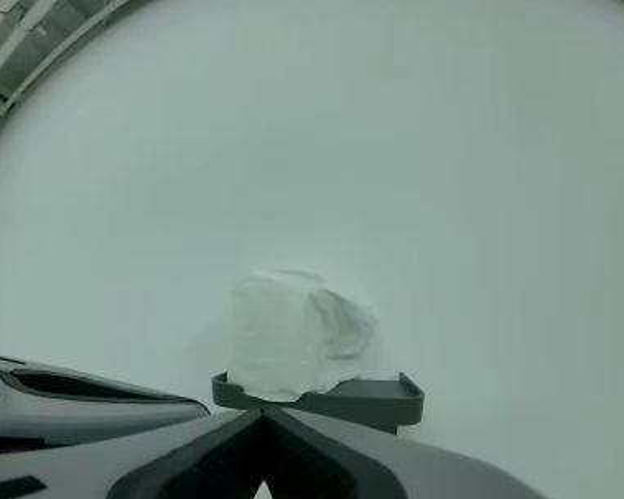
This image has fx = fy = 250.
nearer the camera, the point at (410, 364) or the point at (321, 386) ... The point at (321, 386).
the point at (140, 302) observed depth ... 0.306 metres.
range delta the point at (40, 330) minus the point at (463, 305) ... 0.072 metres.
foreground pick, the point at (344, 233) vs the point at (73, 284) ... The point at (344, 233).
